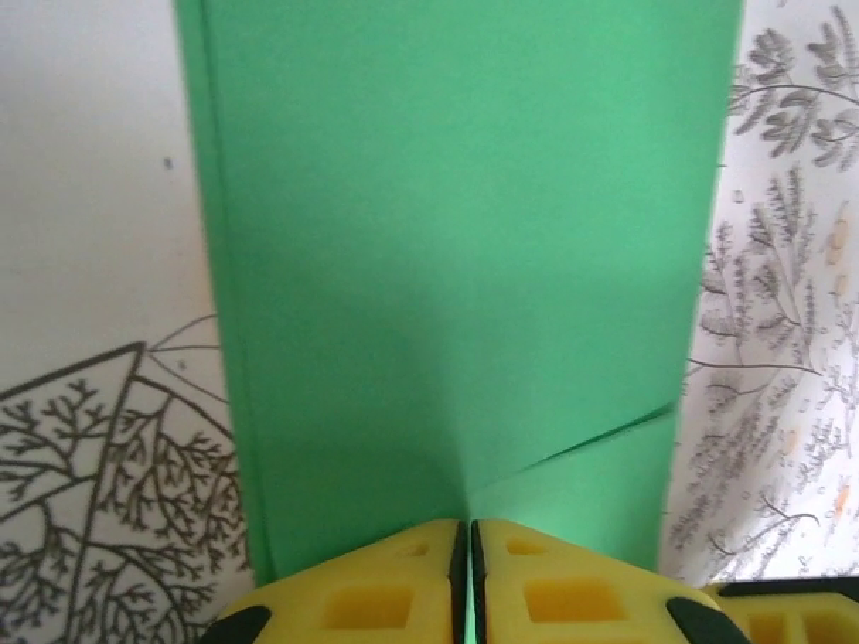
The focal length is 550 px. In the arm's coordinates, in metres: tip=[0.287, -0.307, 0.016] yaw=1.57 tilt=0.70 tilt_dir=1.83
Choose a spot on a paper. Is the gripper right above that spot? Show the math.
Paper: at (453, 255)
Where the gripper would land: (461, 537)
Gap right in the picture ≈ -0.002 m
Gap up in the picture ≈ 0.049 m
Picture right, in the arm's axes = (cos(yaw), sin(yaw)) = (cos(1.57), sin(1.57)) = (0.001, 1.000)
Picture up, in the arm's axes = (-sin(yaw), cos(yaw)) = (-1.000, 0.001)
Move = gap right · picture right + gap up · picture up = -0.002 · (0.001, 1.000) + 0.049 · (-1.000, 0.001) = (-0.049, -0.002) m
New position = tip + move = (0.287, -0.307) + (-0.049, -0.002) = (0.238, -0.309) m
Distance to move = √((-0.049)² + (-0.002)²) = 0.049 m
Lined up (within 0.02 m)? 0.049 ≥ 0.02, so no
